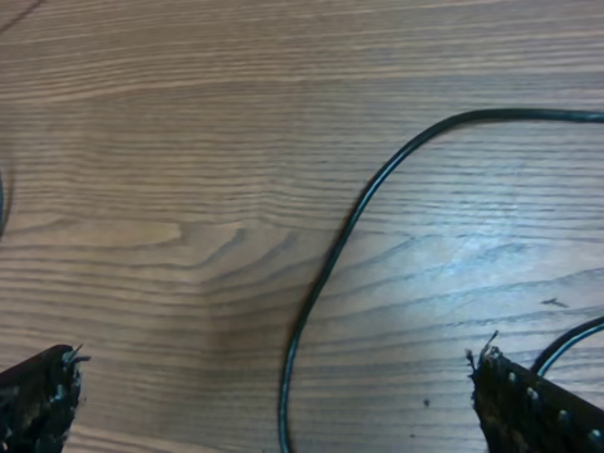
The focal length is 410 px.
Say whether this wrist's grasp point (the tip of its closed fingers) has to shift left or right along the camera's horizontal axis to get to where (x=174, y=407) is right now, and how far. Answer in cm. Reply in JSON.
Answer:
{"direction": "left", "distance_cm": 6.7}

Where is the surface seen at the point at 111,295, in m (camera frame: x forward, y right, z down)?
(0.243, -0.116, 0.042)

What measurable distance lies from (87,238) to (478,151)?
0.236 metres

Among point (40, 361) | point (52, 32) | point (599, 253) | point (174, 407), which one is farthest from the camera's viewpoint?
point (52, 32)

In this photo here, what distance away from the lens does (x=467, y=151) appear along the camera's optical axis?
0.222 m

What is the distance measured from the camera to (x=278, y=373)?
22.0cm

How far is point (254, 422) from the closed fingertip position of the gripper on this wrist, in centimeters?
14.4

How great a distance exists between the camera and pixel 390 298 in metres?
0.217

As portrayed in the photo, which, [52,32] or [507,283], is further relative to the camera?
[52,32]

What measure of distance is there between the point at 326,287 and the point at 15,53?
27.8 cm

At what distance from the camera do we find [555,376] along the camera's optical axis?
0.200 meters

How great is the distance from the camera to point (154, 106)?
0.845ft

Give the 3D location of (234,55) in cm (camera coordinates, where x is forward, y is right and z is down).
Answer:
(25.4, -4.2, -10.7)

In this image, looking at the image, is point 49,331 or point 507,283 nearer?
point 507,283

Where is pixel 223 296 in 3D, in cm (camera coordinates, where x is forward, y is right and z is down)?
(23.1, -4.5, 4.0)

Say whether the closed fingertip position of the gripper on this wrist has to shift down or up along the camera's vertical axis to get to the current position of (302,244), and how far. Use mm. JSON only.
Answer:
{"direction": "up", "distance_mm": 24}

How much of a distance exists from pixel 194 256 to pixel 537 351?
18.7cm

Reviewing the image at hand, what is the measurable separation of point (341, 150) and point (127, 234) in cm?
13.9

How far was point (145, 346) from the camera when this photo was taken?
0.769 ft

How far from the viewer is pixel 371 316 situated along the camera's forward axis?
217mm

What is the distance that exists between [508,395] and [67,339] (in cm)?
24.7

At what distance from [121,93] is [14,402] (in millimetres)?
237

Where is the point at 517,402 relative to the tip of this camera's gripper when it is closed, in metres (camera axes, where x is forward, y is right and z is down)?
(-0.014, 0.047, 0.000)

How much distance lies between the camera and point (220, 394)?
22.3cm

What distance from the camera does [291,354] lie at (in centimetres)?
22.0

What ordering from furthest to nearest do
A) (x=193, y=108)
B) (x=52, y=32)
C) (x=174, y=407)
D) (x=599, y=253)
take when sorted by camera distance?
(x=52, y=32) → (x=193, y=108) → (x=174, y=407) → (x=599, y=253)

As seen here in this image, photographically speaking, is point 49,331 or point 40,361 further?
point 49,331
